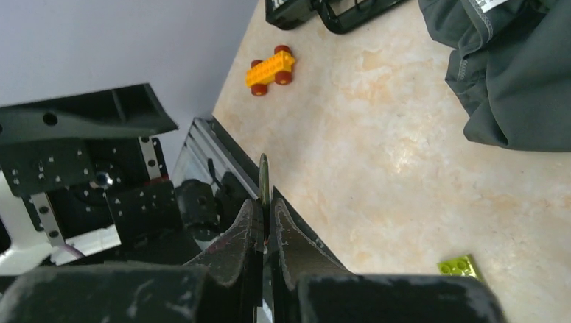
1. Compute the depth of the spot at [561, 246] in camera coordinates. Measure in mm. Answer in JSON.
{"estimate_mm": 272}
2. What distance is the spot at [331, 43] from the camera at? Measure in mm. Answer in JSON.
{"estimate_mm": 480}
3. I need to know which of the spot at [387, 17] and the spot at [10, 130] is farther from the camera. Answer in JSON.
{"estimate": "spot at [387, 17]"}
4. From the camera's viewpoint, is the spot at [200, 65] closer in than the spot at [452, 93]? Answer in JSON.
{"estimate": false}
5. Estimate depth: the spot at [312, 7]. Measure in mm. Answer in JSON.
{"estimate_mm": 458}
